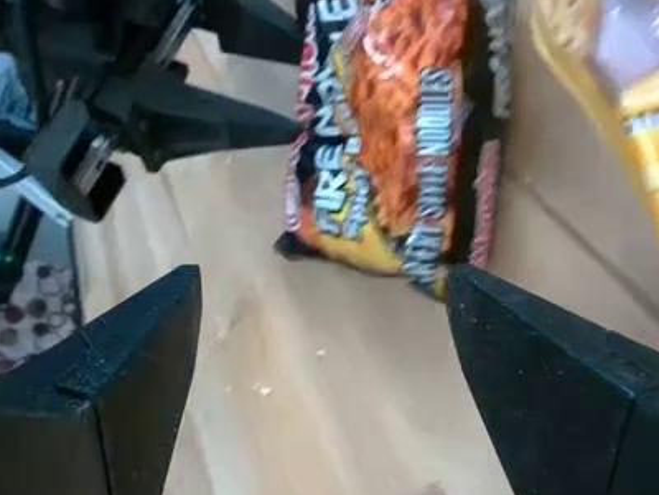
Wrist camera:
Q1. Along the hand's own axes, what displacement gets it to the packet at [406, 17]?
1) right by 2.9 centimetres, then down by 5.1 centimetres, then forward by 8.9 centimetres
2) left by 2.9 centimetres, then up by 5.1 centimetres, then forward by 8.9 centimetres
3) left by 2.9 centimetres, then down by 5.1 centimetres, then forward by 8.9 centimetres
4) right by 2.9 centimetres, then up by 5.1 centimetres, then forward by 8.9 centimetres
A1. 4)

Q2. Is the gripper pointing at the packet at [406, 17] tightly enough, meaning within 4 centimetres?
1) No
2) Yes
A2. 1)

